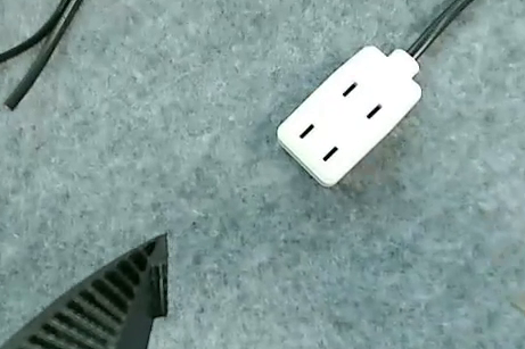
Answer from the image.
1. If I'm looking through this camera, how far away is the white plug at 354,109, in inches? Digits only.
7.3
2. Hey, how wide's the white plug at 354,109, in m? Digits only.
0.029
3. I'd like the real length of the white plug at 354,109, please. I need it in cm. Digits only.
5.6
